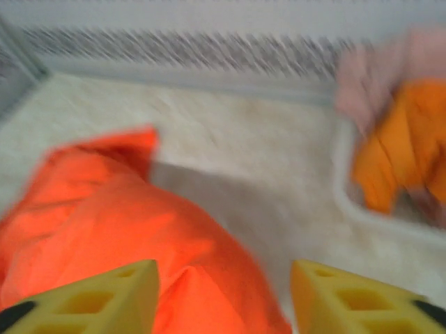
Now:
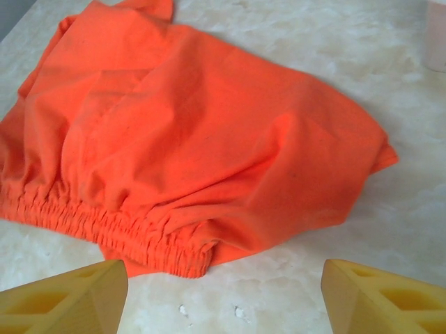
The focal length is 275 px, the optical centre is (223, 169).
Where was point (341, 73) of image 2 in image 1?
[291, 220]
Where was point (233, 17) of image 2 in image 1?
[204, 152]
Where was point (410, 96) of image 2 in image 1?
[341, 247]
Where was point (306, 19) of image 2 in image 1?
[264, 164]
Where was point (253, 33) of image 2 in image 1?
[221, 170]
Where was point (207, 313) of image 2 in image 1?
out of view
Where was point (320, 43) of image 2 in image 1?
[274, 188]
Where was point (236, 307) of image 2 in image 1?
out of view
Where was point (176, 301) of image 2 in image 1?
out of view
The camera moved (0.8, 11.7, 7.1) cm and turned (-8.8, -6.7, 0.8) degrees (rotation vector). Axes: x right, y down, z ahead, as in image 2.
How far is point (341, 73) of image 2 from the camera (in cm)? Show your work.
In image 1: (291, 220)
Lens distortion: small
Without the rotation = (291, 220) rotated by (8.8, 6.7, -0.8) degrees = (325, 177)
Parallax in y = 177 - 73 = 104 px
Pixels from centre = 177 - 169 = 8 px
Depth = (focal length * move down - pixels from centre * move ahead) / parallax = (275 * 11.7 - 8 * 7.1) / 104 = (3217.5 - 56.8) / 104 = 3160.7 / 104 = 30.4 cm
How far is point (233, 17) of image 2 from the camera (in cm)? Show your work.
In image 1: (204, 152)
Lens distortion: small
Without the rotation = (204, 152) rotated by (8.8, 6.7, -0.8) degrees = (236, 109)
Parallax in y = 109 - 17 = 92 px
Pixels from centre = 109 - 169 = -60 px
Depth = (focal length * move down - pixels from centre * move ahead) / parallax = (275 * 11.7 - (-60) * 7.1) / 92 = (3217.5 - (-426)) / 92 = 3643.5 / 92 = 39.6 cm
